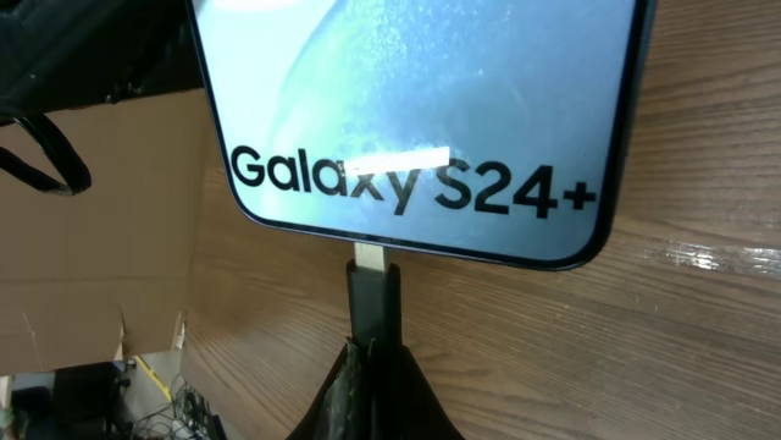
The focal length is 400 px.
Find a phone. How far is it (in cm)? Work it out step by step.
Position in the image: (424, 117)
Opposite edges: (219, 135), (629, 135)
Size in the image = 629 - 219 = 410 px
Physical size: about 7.4 cm
Distance from the camera = focal length * physical size / size in the image = 400 * 7.4 / 410 = 7.2 cm
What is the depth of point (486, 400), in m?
0.378
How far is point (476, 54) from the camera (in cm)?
6.0
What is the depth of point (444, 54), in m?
0.061
